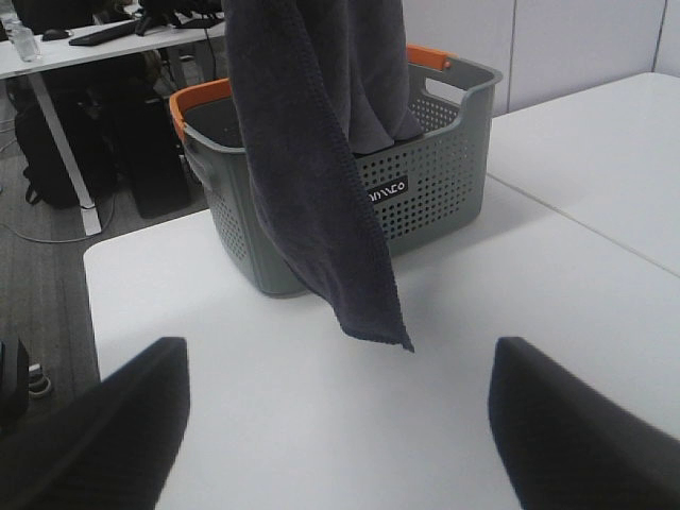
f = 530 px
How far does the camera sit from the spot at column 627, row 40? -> The depth is 106.5 centimeters.
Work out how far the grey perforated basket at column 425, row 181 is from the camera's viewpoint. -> 60.5 centimeters or so.
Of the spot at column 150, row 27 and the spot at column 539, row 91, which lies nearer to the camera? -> The spot at column 539, row 91 sits closer.
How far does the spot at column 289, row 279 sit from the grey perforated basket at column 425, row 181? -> Best guess: 19.0 centimeters.
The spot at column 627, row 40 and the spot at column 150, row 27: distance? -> I'd say 148.7 centimeters.
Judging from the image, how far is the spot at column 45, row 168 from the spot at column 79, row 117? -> It's about 21.8 centimeters.
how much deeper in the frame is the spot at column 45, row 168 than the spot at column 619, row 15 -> It's 85.2 centimeters deeper.
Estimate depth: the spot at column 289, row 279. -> Depth: 59.2 centimeters.
